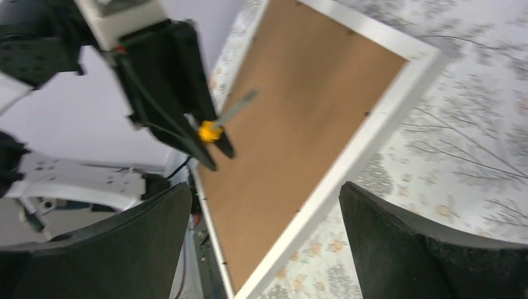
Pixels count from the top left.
Is the yellow-handled screwdriver inside 300 mm of the manipulator's finger tips?
=> Yes
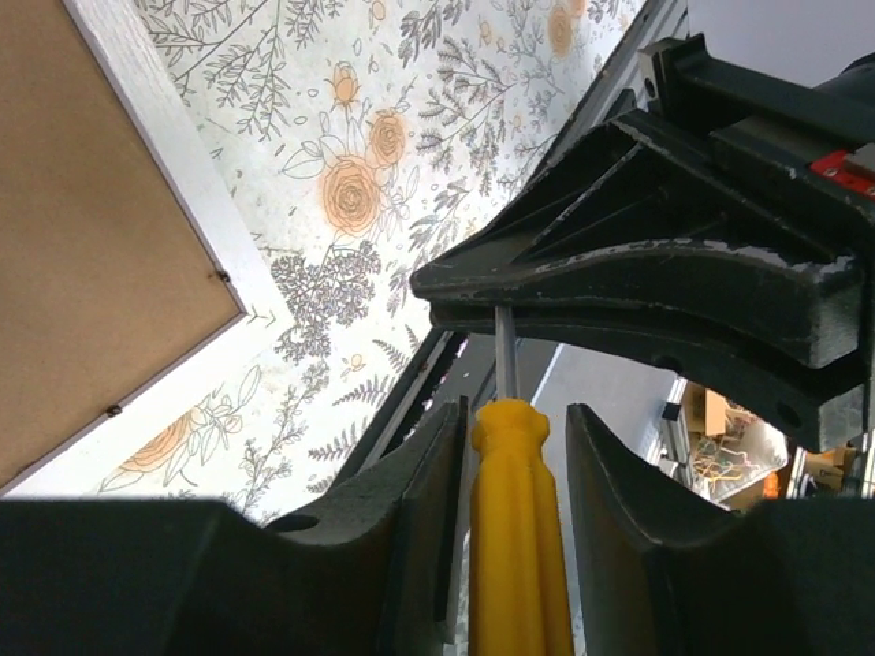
Is the screwdriver located at x=517, y=595 inside 100 mm of the manipulator's finger tips?
=> Yes
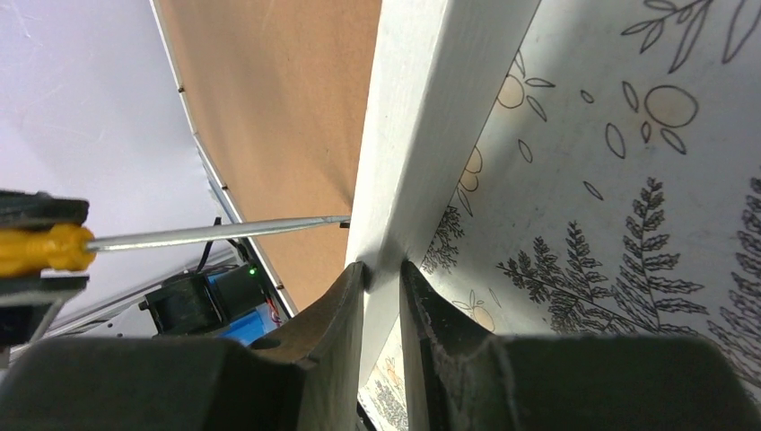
Is the screwdriver inside 60 mm of the manipulator's finger tips?
=> No
